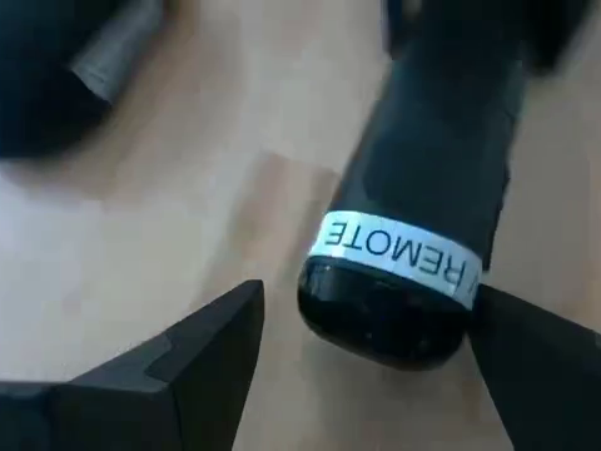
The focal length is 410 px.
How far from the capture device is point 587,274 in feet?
0.382

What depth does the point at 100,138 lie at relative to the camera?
148 mm

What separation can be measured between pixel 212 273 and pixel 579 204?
11.8cm

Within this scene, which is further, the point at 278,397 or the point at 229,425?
the point at 278,397

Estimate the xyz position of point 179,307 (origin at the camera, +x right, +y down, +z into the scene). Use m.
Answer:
(-0.037, 0.025, 0.127)

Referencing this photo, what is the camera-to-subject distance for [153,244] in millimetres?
134

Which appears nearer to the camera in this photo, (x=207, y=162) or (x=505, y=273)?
(x=505, y=273)

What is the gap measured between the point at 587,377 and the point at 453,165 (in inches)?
2.16

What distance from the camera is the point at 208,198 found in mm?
137

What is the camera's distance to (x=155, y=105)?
0.150 metres

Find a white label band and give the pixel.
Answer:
(397, 256)

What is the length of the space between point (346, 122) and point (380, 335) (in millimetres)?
78

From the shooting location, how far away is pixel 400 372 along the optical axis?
114 mm

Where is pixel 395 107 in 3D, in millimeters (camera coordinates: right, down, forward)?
(26, -32, 109)

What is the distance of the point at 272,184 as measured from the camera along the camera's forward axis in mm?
136

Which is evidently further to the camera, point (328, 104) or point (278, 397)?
point (328, 104)

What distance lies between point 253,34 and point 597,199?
13.4 cm

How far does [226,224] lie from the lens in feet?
0.437
